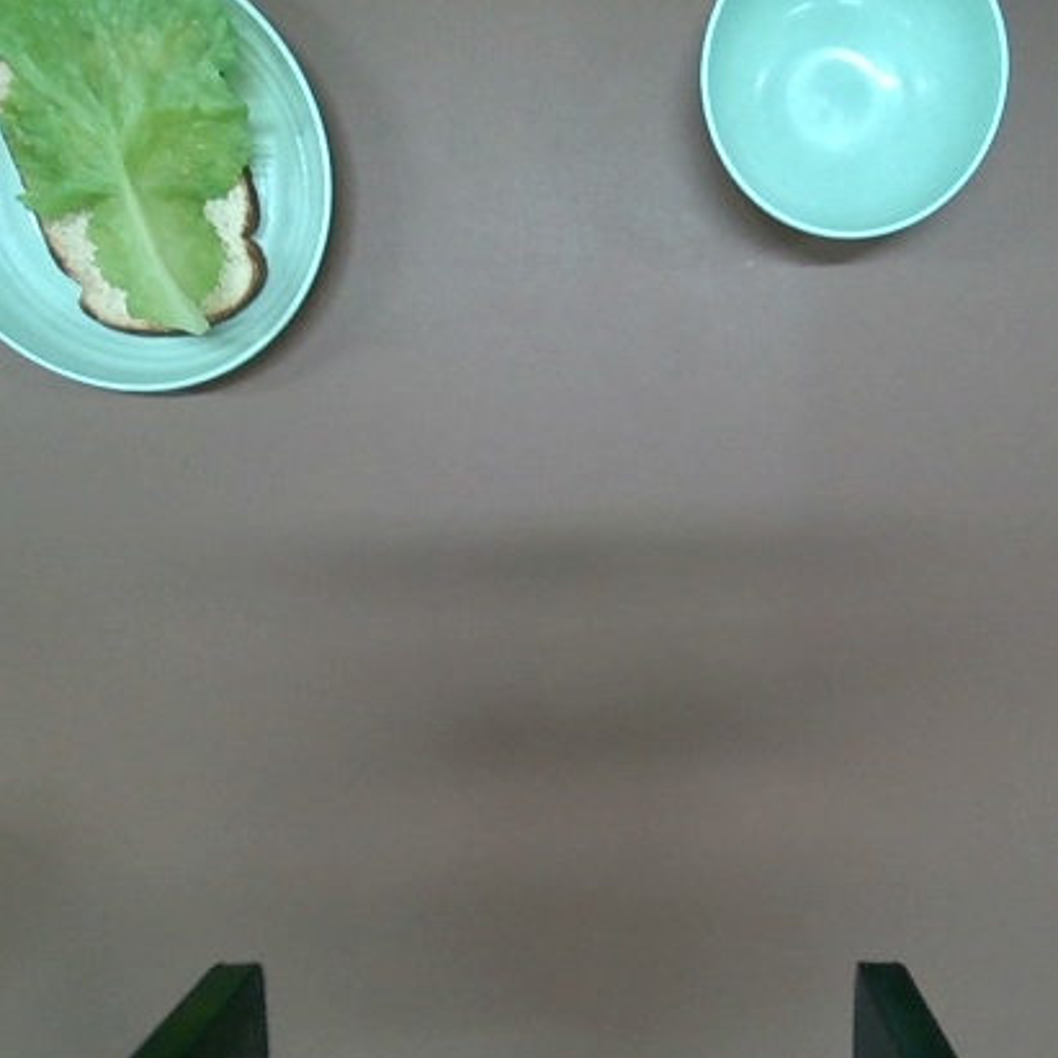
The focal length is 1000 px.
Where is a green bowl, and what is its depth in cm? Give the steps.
Position in the image: (855, 93)
Edge pixels: (704, 109), (1002, 109)
Size in pixels = 1002 − 704 = 298 px
True size ≈ 13.3 cm
Distance from the camera = focal length × true size ÷ size in pixels = 1000 × 13.3 ÷ 298 = 44.6 cm
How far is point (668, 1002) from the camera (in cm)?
59.9
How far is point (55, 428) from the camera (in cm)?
51.7
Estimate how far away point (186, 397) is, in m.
0.51
